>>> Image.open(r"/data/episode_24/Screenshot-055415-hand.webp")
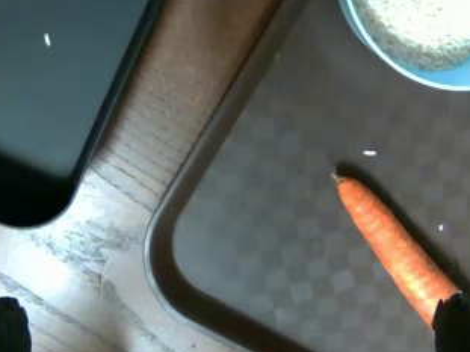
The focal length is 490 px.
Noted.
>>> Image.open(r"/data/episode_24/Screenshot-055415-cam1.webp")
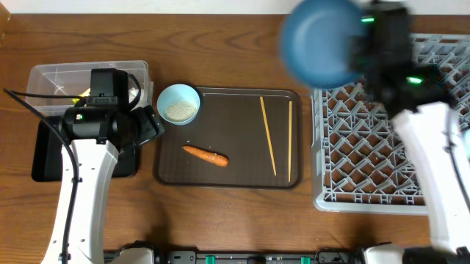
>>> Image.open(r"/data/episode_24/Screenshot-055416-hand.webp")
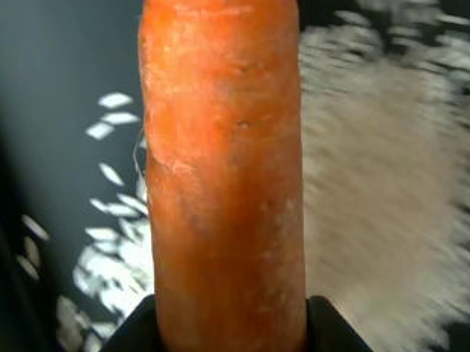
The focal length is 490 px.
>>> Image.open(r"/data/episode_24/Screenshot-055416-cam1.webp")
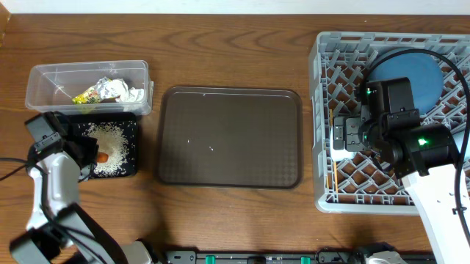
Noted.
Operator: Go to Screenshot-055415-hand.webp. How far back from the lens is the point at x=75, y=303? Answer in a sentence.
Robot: The camera sees the point at x=75, y=303 at a depth of 11.2 inches.
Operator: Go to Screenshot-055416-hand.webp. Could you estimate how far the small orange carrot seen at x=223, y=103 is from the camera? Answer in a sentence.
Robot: Relative to the camera, the small orange carrot seen at x=223, y=103 sits at a depth of 2.7 inches.
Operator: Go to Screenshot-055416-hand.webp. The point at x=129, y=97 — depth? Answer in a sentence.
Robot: The point at x=129, y=97 lies at roughly 5.2 inches from the camera.
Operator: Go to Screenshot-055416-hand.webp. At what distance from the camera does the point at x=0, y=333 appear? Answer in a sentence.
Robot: The point at x=0, y=333 is at a depth of 5.1 inches.
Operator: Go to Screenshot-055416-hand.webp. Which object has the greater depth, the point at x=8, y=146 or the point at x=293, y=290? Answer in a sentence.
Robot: When the point at x=8, y=146 and the point at x=293, y=290 are compared by camera distance, the farther is the point at x=8, y=146.
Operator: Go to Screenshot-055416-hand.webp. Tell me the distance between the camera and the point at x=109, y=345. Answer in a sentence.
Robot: The camera sees the point at x=109, y=345 at a depth of 2.9 inches.
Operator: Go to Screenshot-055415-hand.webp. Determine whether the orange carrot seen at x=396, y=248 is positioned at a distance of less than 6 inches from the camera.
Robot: Nope.
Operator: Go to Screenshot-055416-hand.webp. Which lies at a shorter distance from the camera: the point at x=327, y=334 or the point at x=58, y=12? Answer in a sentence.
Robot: Between the point at x=327, y=334 and the point at x=58, y=12, the one that comes first in depth is the point at x=327, y=334.
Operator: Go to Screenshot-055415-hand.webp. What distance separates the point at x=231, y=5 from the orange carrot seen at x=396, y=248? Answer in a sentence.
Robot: Taking depth into account, the point at x=231, y=5 and the orange carrot seen at x=396, y=248 are 6.2 inches apart.
